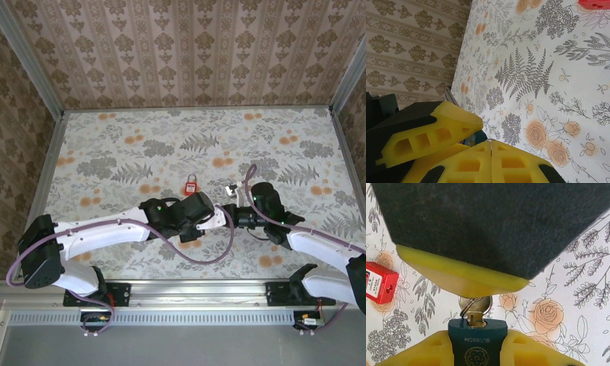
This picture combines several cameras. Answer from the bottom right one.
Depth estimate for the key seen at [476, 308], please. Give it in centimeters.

8.7 centimeters

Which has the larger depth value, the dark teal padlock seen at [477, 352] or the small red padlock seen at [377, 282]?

The small red padlock

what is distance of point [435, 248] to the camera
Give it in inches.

1.9 inches

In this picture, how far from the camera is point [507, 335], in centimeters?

8.7 centimeters

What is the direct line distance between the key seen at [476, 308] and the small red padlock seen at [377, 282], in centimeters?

19.4 centimeters

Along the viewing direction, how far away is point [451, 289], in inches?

2.9 inches

